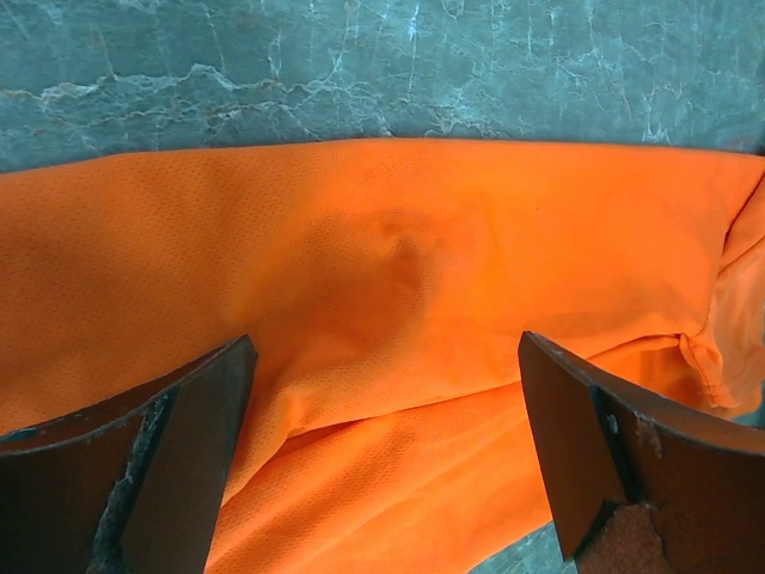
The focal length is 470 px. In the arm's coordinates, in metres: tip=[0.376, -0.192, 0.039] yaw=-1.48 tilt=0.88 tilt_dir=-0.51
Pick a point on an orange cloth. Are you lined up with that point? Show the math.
Orange cloth: at (386, 268)
Where the gripper would land if lowered straight down: (360, 336)
Error right in the picture ≈ 0.016 m
Error up in the picture ≈ 0.022 m
Picture right, in the arm's axes = (cos(yaw), sin(yaw)) = (cos(-1.48), sin(-1.48)) = (0.091, -0.996)
Picture up, in the arm's axes = (-sin(yaw), cos(yaw)) = (0.996, 0.091)
Move = error right * picture right + error up * picture up = 0.016 * (0.091, -0.996) + 0.022 * (0.996, 0.091) = (0.023, -0.014) m
New position = tip + move = (0.376, -0.192) + (0.023, -0.014) = (0.399, -0.206) m
Length of the move = sqrt(0.023^2 + (-0.014)^2) = 0.027 m
Lined up (within 0.02 m)? 0.027 >= 0.02, so no
